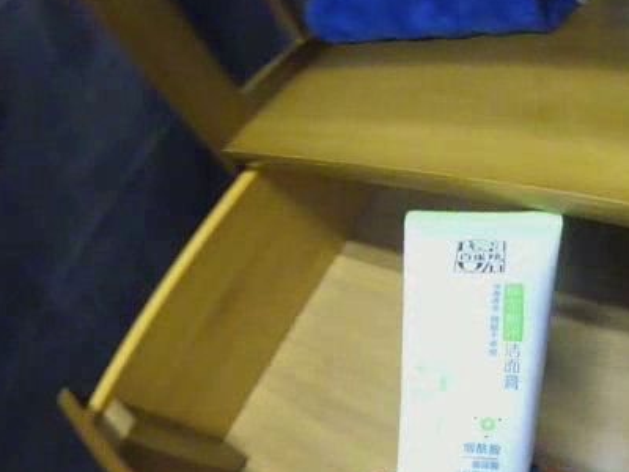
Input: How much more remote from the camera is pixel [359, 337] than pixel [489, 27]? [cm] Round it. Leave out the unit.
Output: 8
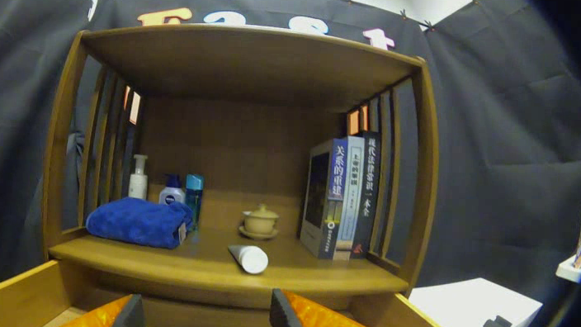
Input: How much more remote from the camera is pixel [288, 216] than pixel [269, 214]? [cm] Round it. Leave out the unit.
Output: 10
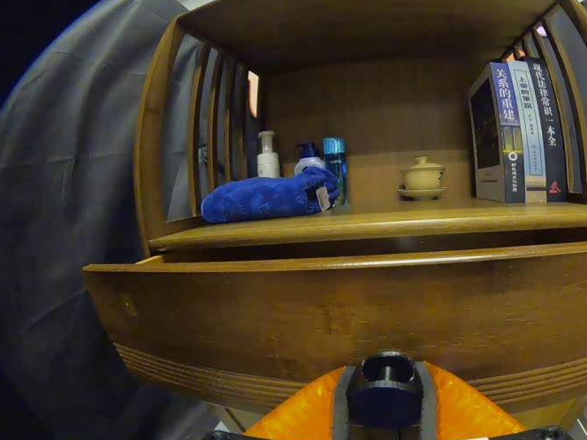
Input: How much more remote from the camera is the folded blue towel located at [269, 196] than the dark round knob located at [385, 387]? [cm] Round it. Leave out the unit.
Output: 30
